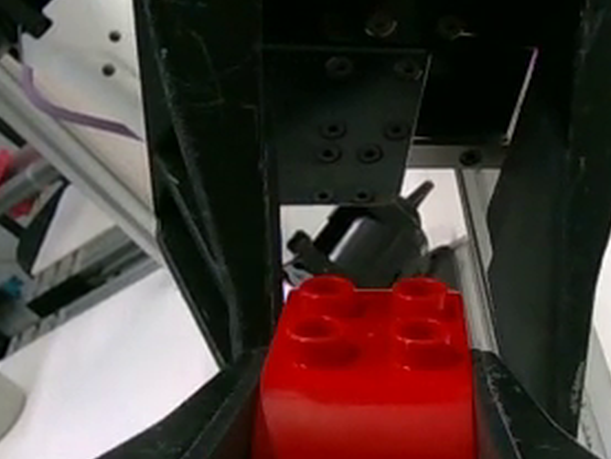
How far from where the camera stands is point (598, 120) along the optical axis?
0.529 ft

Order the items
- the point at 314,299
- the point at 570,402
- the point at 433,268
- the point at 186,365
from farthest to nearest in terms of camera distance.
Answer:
the point at 186,365
the point at 433,268
the point at 570,402
the point at 314,299

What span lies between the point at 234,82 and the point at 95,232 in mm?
1015

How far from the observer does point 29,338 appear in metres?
1.045

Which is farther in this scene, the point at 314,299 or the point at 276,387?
the point at 314,299

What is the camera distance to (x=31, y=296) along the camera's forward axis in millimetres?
1120

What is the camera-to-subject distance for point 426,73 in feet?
0.632

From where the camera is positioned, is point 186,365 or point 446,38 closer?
point 446,38

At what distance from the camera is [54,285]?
1.100 meters

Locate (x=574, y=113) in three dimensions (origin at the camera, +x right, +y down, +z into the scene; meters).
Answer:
(0.051, -0.022, 0.160)

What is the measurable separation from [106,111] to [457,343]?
1.358ft

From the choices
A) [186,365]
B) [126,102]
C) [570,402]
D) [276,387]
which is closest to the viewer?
[276,387]

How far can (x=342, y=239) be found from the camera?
518mm

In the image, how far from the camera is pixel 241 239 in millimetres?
162

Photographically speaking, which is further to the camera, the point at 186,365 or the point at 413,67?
the point at 186,365

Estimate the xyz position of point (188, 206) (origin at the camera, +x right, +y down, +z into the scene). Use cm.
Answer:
(-2.5, -0.5, 19.4)

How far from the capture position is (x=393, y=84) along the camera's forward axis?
192 millimetres

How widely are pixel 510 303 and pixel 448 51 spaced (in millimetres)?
58

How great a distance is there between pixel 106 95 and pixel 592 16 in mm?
385

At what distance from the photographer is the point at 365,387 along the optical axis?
0.125 m

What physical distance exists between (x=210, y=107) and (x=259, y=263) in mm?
30

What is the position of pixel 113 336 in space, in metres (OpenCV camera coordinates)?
(-0.196, 0.111, 0.918)
